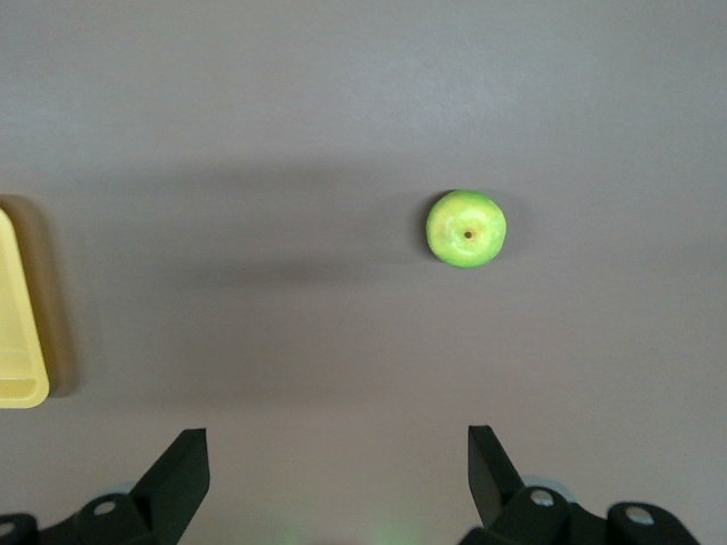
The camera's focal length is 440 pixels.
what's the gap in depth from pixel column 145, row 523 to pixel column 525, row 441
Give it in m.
Something like 0.490 m.
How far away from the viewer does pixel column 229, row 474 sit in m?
Around 0.619 m.
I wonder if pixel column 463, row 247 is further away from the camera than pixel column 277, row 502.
no
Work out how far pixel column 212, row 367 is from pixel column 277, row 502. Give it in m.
About 0.232 m apart.
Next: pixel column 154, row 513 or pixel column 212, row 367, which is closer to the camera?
The closer one is pixel column 154, row 513.
